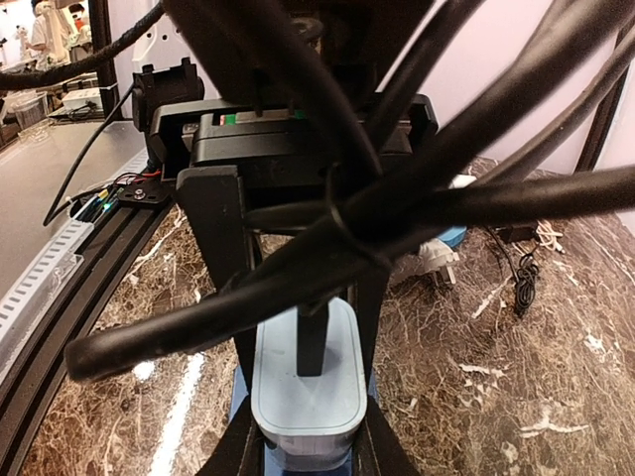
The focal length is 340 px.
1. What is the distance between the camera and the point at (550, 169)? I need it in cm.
58.3 cm.
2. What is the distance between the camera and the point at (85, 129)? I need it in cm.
58.6 cm.
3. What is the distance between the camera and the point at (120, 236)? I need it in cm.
33.1 cm.
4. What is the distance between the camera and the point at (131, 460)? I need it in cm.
16.4 cm.
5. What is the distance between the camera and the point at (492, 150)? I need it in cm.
56.5 cm.
